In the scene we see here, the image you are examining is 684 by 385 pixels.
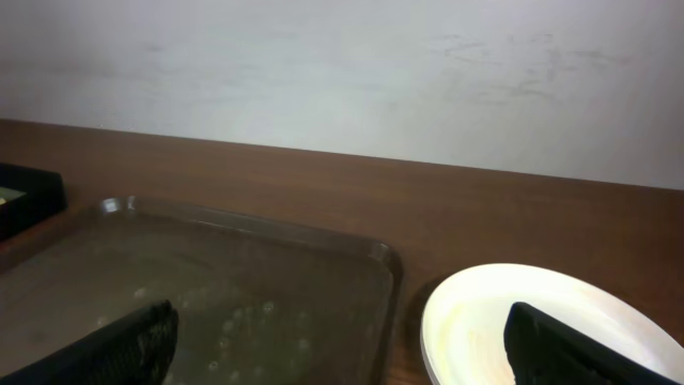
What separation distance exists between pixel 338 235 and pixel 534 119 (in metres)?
0.381

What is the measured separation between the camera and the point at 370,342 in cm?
28.6

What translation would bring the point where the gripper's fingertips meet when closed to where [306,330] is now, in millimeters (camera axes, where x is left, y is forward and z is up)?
(28, 201, -85)

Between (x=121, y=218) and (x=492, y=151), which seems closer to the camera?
(x=121, y=218)

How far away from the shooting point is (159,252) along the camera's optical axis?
38.5 cm

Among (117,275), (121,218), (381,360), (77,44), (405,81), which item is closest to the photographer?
(381,360)

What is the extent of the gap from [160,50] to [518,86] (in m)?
0.632

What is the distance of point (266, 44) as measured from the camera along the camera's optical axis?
0.595 m

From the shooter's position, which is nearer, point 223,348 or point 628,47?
point 223,348

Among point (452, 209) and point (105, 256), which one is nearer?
point (105, 256)

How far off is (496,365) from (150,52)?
2.416 ft

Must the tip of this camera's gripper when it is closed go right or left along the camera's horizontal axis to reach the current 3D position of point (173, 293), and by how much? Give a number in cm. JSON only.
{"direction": "left", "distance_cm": 15.8}

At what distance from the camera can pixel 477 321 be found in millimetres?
300

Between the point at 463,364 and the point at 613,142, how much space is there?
472 mm

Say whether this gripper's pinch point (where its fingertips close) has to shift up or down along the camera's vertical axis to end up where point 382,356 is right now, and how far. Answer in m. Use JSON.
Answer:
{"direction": "down", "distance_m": 0.097}

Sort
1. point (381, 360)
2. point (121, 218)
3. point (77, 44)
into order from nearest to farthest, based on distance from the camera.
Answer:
point (381, 360), point (121, 218), point (77, 44)

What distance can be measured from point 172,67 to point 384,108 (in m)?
0.412

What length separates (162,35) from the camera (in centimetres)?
63.4

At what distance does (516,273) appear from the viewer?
0.327 metres

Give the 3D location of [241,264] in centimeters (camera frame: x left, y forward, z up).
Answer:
(10.4, 36.9, -7.8)

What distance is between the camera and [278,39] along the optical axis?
58.6 cm

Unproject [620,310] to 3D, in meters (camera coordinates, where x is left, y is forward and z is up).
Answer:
(-0.234, 0.285, -0.099)

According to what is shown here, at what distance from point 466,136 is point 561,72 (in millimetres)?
160

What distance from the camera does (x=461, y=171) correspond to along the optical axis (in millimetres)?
584

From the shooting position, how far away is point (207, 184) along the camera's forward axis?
21.15 inches

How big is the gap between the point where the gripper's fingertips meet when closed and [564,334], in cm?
5.3

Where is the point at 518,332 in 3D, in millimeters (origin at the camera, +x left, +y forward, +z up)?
(-46, 88, -36)
